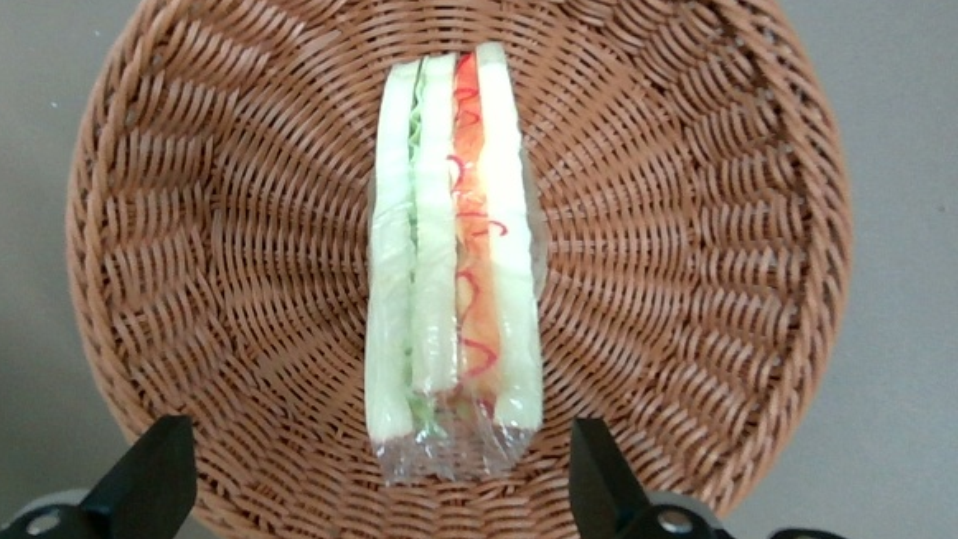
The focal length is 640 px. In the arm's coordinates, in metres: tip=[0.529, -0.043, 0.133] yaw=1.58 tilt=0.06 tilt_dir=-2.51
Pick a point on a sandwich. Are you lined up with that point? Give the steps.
Sandwich: pixel (454, 262)
Spot straight below the gripper: (391, 408)
Offset right in the picture ≈ 0.017 m
Offset up in the picture ≈ 0.038 m
Picture right, in the arm's axes = (cos(yaw), sin(yaw)) = (cos(1.58), sin(1.58)) = (-0.009, 1.000)
Picture up, in the arm's axes = (-sin(yaw), cos(yaw)) = (-1.000, -0.009)
Move = offset right · picture right + offset up · picture up = 0.017 · (-0.009, 1.000) + 0.038 · (-1.000, -0.009) = (-0.038, 0.017) m
New position = tip + move = (0.529, -0.043) + (-0.038, 0.017) = (0.491, -0.026) m
Length of the move = √((-0.038)² + 0.017²) = 0.042 m
Lined up (within 0.02 m)? 0.042 ≥ 0.02, so no
